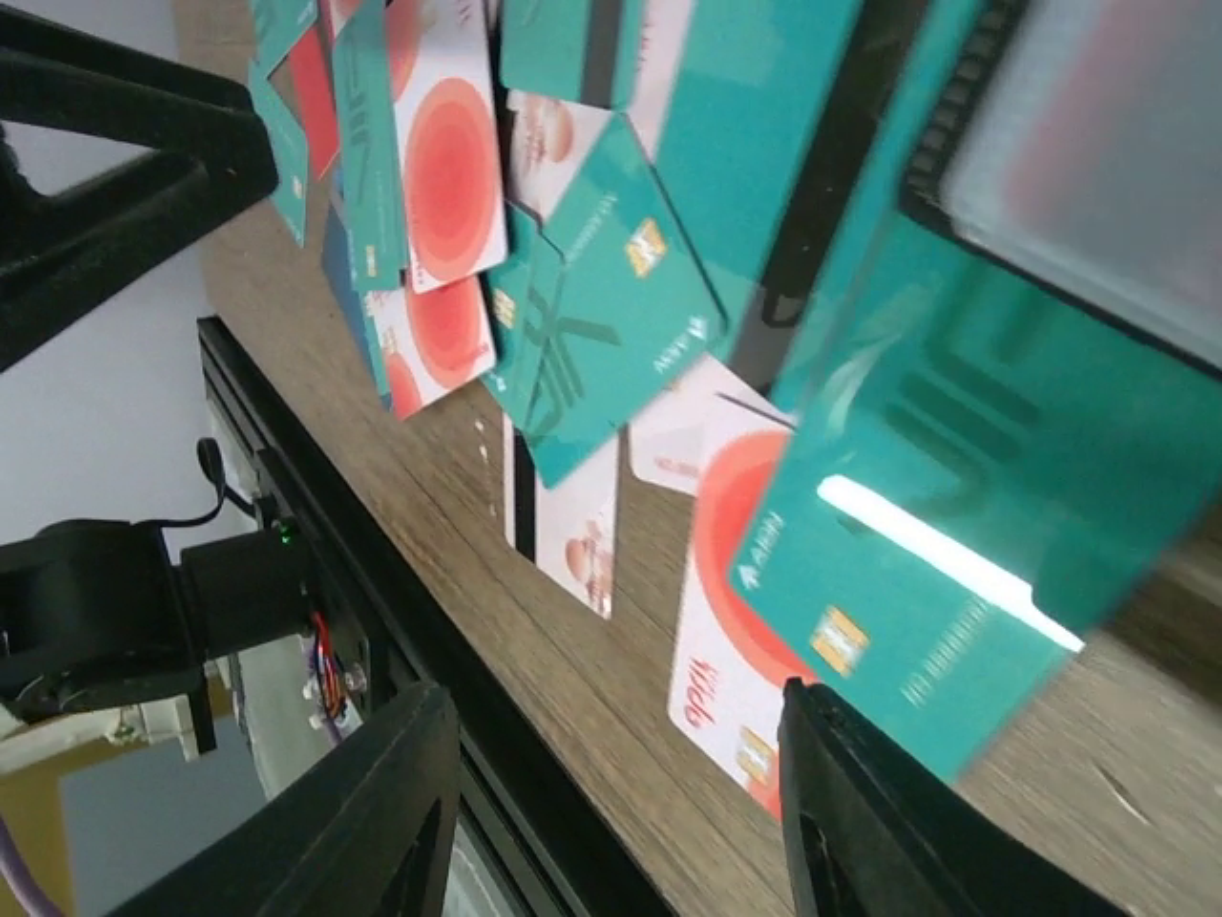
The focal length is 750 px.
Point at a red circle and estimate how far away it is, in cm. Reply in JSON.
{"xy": [451, 170], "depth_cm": 20.6}
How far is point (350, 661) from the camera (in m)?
0.385
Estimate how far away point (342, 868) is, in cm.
6.1
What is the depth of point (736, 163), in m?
0.132
